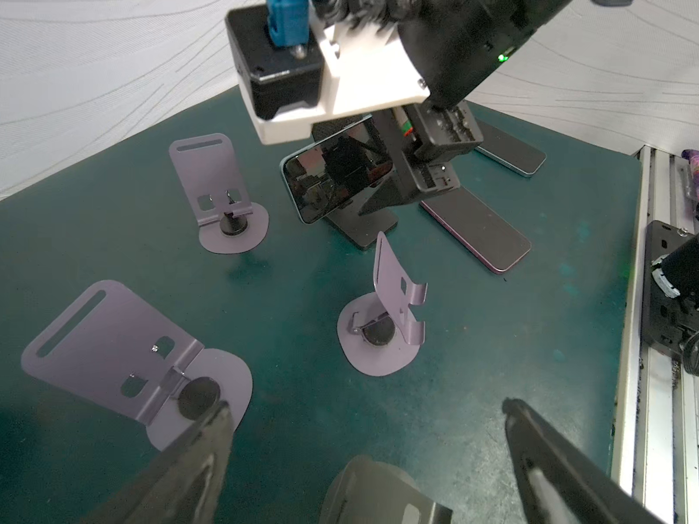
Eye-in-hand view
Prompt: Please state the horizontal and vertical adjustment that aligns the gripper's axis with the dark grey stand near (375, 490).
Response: 0.6 cm right, then 9.1 cm down

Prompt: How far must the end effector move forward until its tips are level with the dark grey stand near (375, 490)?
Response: 2.6 cm

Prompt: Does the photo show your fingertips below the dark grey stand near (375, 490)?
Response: no

